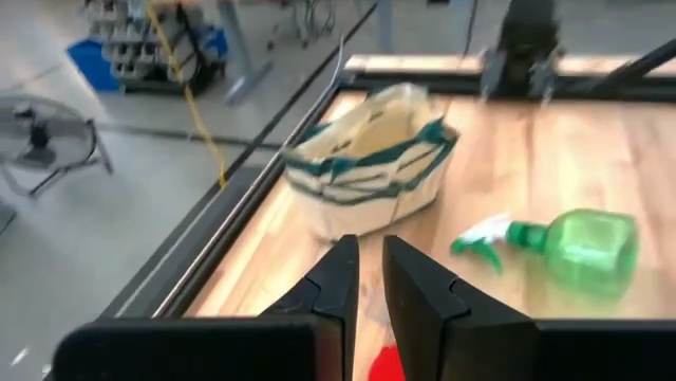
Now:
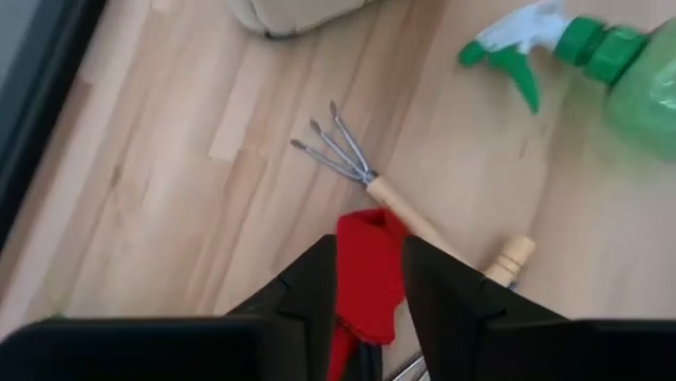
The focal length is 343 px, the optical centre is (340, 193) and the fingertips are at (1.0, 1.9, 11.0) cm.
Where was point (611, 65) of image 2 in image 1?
[537, 243]
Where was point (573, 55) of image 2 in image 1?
[516, 241]
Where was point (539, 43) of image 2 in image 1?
[497, 238]
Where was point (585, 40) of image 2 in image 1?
[518, 232]
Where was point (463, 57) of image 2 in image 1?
[453, 248]
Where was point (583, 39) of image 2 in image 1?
[517, 232]
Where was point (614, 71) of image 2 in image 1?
[540, 247]
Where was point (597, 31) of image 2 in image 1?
[523, 227]
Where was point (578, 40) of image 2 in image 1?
[515, 233]
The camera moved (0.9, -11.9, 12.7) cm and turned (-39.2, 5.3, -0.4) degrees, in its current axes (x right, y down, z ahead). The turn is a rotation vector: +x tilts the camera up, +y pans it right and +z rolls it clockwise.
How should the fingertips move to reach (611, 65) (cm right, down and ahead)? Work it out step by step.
Match in image 1: (537, 243)
Lens distortion: small
Without the rotation = (537, 243) rotated by (39.2, -5.3, 0.4) degrees = (522, -7)
Shift in x = 522 - 611 = -89 px
Pixels from centre = 522 - 340 = 182 px
Depth = (focal length * move right - pixels from centre * move ahead) / shift = (343 * 0.9 - 182 * 12.7) / (-89) = (308.7 - 2311.4) / (-89) = -2002.7 / (-89) = 22.5 cm
Right of the camera ~ 18.0 cm
Down from the camera ~ -8.5 cm
From the fingertips = (right, down, depth) - fingertips = (18.0, -8.5, 22.5) - (1.0, 1.9, 11.0) = (17.0, -10.4, 11.5) cm
Between the fingers? no
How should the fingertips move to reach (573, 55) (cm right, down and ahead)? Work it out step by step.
Match in image 1: (516, 241)
Lens distortion: small
Without the rotation = (516, 241) rotated by (39.2, -5.3, 0.4) degrees = (500, -10)
Shift in x = 500 - 573 = -73 px
Pixels from centre = 500 - 340 = 160 px
Depth = (focal length * move right - pixels from centre * move ahead) / shift = (343 * 0.9 - 160 * 12.7) / (-73) = (308.7 - 2032) / (-73) = -1723.3 / (-73) = 23.6 cm
Right of the camera ~ 16.2 cm
Down from the camera ~ -9.6 cm
From the fingertips = (right, down, depth) - fingertips = (16.2, -9.6, 23.6) - (1.0, 1.9, 11.0) = (15.2, -11.5, 12.6) cm
Between the fingers? no
